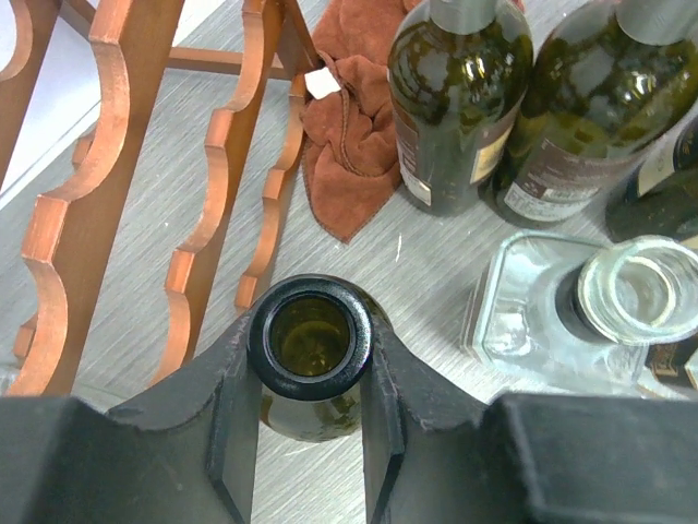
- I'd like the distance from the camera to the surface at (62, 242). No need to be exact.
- 0.18m.
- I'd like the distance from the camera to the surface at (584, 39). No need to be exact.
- 0.22m.
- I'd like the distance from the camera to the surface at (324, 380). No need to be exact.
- 0.11m.
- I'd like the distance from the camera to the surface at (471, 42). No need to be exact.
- 0.21m.
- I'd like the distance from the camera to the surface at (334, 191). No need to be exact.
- 0.42m.
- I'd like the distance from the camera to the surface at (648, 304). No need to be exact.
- 0.14m.
